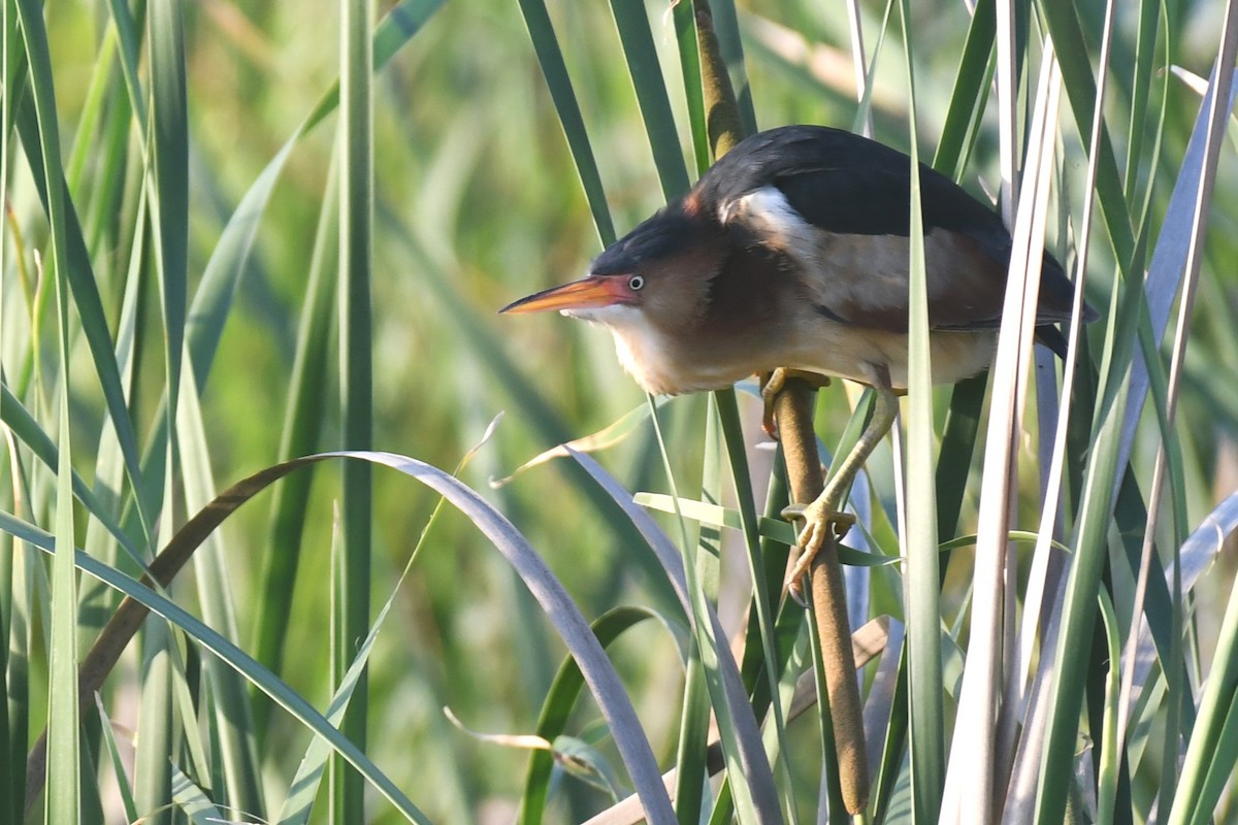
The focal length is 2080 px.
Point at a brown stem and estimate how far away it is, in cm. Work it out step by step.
Position in the image: (825, 594)
Endpoints: (792, 378), (862, 810)
Apparent size = √((862 − 792)² + (810 − 378)²) = 438 px
Actual size ≈ 17.0 cm
Depth = focal length × actual size ÷ apparent size = 2080 × 17.0 ÷ 438 = 80.7 cm
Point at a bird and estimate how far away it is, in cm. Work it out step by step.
Position in the image: (806, 284)
Endpoints: (503, 308), (1069, 278)
Apparent size = √((1069 − 503)² + (308 − 278)²) = 567 px
Actual size ≈ 26.7 cm
Depth = focal length × actual size ÷ apparent size = 2080 × 26.7 ÷ 567 = 97.9 cm
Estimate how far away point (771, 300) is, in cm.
100.8
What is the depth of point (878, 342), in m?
0.990
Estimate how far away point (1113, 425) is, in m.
0.712
